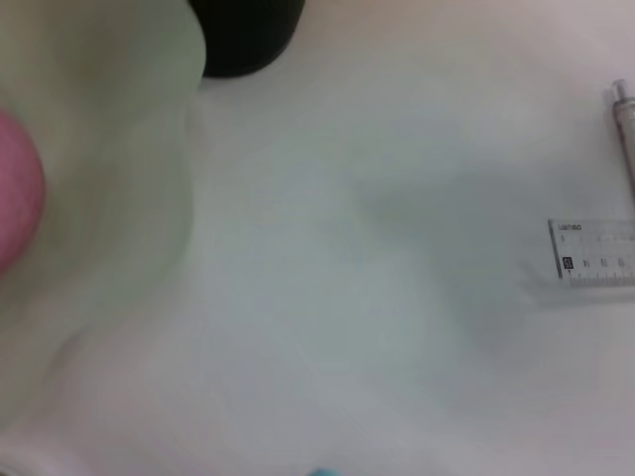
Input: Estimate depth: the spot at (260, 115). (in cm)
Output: 26.3 centimetres.
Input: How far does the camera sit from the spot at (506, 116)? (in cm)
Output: 29.5 centimetres.
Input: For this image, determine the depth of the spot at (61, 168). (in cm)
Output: 22.2 centimetres.
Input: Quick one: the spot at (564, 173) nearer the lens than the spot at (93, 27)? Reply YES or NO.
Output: NO.
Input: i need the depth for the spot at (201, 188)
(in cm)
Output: 24.8 centimetres.
